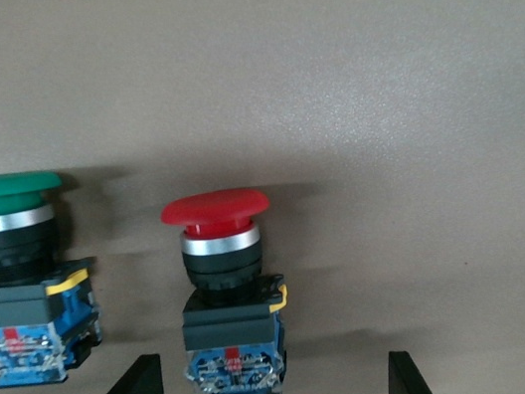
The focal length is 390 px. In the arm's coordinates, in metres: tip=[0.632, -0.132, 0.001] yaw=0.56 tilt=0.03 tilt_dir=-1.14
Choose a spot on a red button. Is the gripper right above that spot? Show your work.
Red button: pixel (223, 297)
Where the gripper would land: (275, 359)
Gap right in the picture ≈ -0.019 m
Gap up in the picture ≈ 0.032 m
Picture right, in the arm's axes = (cos(yaw), sin(yaw)) = (cos(0.56), sin(0.56)) = (0.847, 0.531)
Picture up, in the arm's axes = (-sin(yaw), cos(yaw)) = (-0.531, 0.847)
Move = gap right × picture right + gap up × picture up = -0.019 × (0.847, 0.531) + 0.032 × (-0.531, 0.847) = (-0.033, 0.017) m
New position = tip + move = (0.632, -0.132) + (-0.033, 0.017) = (0.599, -0.115) m
Distance to move = √((-0.033)² + 0.017²) = 0.037 m
Lined up (within 0.02 m)? 0.037 ≥ 0.02, so no
